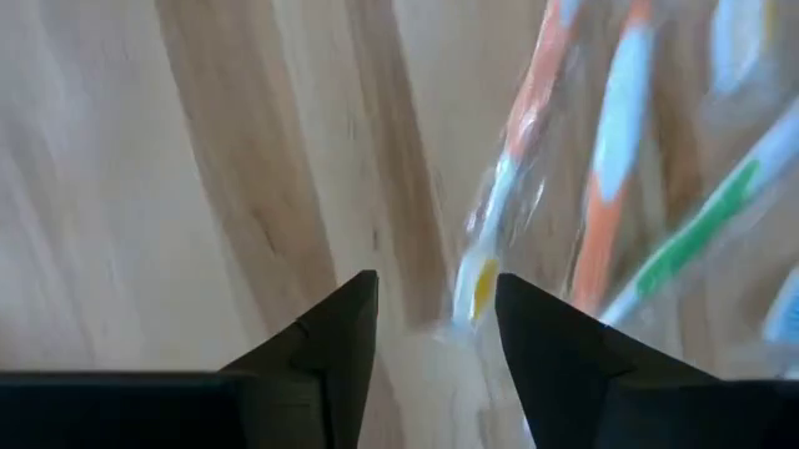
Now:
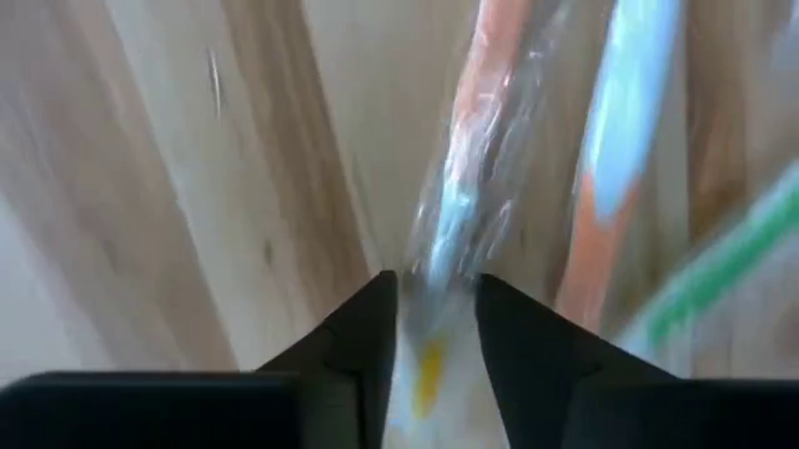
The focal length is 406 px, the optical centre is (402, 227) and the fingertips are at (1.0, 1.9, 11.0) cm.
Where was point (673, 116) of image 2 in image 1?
[650, 144]
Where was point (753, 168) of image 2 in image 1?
[704, 178]
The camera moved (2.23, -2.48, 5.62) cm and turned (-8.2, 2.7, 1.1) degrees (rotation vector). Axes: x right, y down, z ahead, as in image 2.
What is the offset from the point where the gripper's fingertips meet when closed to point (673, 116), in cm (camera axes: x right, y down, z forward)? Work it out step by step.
Match in image 1: (650, 144)
Lens distortion: small
Corrected for the turn = (650, 144) rotated by (8.2, -2.7, -1.1) degrees = (632, 80)
Disparity in x = 632 − 673 = -41 px
Pixels from centre = 632 − 402 = 230 px
Depth = (focal length × move right − pixels from centre × move ahead) / disparity = (406 × 2.23 − 230 × 5.62) / (-41) = (905.38 − 1292.6) / (-41) = -387.22 / (-41) = 9.4 cm
Right of the camera = (x − centre x) × depth / focal length = (673 − 402) × 9.4 / 406 = 6.3 cm
Down from the camera = (y − centre y) × depth / focal length = (116 − 227) × 9.4 / 406 = -2.6 cm
Offset = (right, down, depth) − fingertips = (6.3, -2.6, 9.4) − (1.0, 1.9, 11.0) = (5.3, -4.5, -1.6) cm
Would closing now pinch that exact spot? no
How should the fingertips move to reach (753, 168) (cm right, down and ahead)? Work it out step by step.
Match in image 1: (704, 178)
Lens distortion: small
Corrected for the turn = (704, 178) rotated by (8.2, -2.7, -1.1) degrees = (682, 115)
Disparity in x = 682 − 753 = -71 px
Pixels from centre = 682 − 402 = 280 px
Depth = (focal length × move right − pixels from centre × move ahead) / disparity = (406 × 2.23 − 280 × 5.62) / (-71) = (905.38 − 1573.6) / (-71) = -668.22 / (-71) = 9.4 cm
Right of the camera = (x − centre x) × depth / focal length = (753 − 402) × 9.4 / 406 = 8.1 cm
Down from the camera = (y − centre y) × depth / focal length = (168 − 227) × 9.4 / 406 = -1.4 cm
Offset = (right, down, depth) − fingertips = (8.1, -1.4, 9.4) − (1.0, 1.9, 11.0) = (7.1, -3.3, -1.6) cm
Would closing now pinch that exact spot? no
